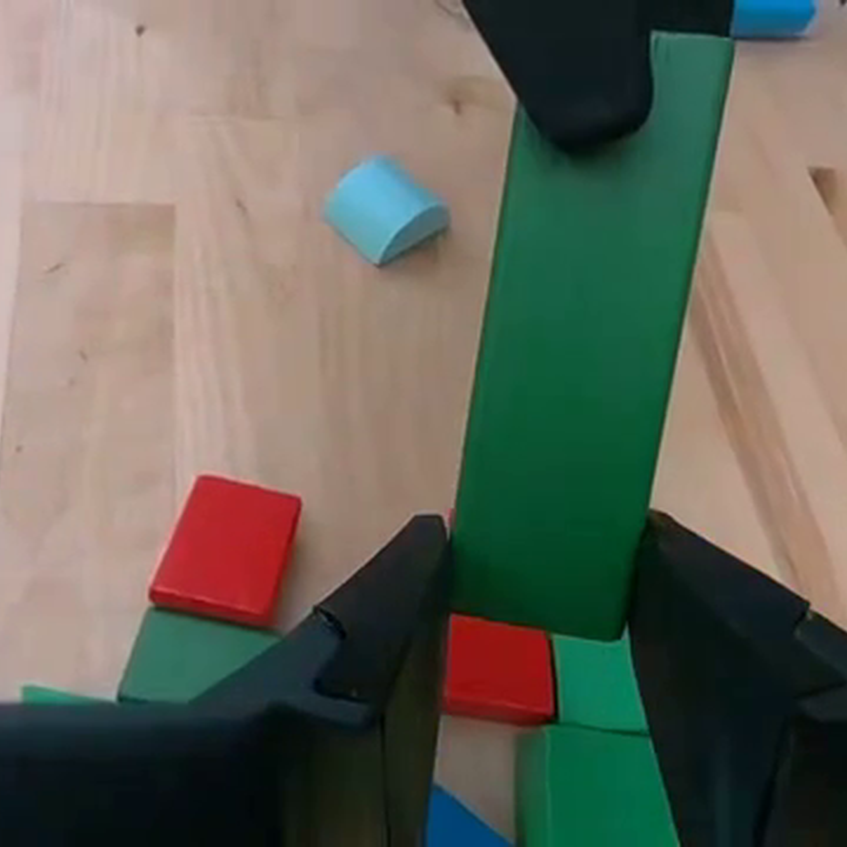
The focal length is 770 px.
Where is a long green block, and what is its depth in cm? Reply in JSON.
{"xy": [601, 219], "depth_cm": 9.2}
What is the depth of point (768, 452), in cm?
27.3
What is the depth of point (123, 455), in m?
0.220
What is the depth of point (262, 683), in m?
0.061
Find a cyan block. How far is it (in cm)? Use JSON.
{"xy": [387, 212], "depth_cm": 26.6}
